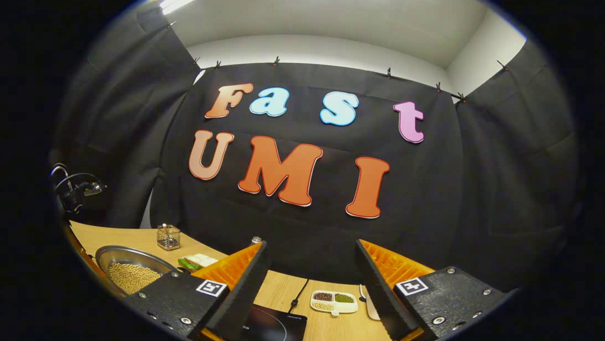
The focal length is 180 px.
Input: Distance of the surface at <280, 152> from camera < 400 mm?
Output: no
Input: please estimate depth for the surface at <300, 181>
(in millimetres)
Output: about 768 mm
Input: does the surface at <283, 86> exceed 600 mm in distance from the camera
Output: yes
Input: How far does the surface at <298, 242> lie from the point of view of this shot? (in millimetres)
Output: about 729 mm
